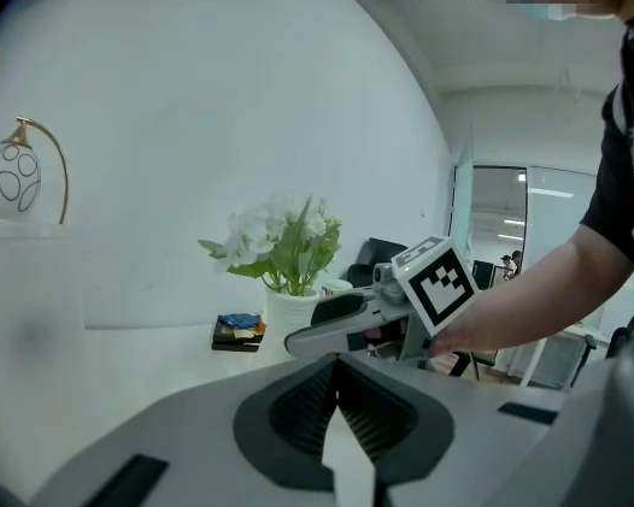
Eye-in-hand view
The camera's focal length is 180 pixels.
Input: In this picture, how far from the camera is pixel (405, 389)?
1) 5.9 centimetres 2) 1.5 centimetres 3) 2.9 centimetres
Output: 1
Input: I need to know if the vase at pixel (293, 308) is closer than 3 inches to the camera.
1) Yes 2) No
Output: 2
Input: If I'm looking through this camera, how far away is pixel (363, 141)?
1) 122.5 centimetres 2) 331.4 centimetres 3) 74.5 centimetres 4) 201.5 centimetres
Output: 3
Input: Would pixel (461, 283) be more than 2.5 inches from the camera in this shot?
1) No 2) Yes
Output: 2
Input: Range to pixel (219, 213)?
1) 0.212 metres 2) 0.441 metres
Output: 2
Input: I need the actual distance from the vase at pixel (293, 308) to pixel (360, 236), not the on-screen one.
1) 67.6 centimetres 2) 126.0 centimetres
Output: 1
